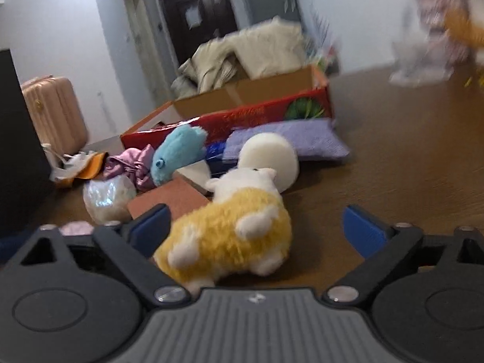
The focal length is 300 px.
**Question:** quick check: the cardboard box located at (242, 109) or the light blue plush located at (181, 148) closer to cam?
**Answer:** the light blue plush

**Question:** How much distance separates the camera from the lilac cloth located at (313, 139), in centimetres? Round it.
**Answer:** ~32 cm

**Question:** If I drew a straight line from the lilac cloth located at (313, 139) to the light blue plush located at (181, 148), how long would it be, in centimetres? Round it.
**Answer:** ~15 cm

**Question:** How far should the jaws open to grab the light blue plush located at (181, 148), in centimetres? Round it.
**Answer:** ~4 cm

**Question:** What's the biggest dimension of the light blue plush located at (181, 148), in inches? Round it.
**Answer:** ~3 in

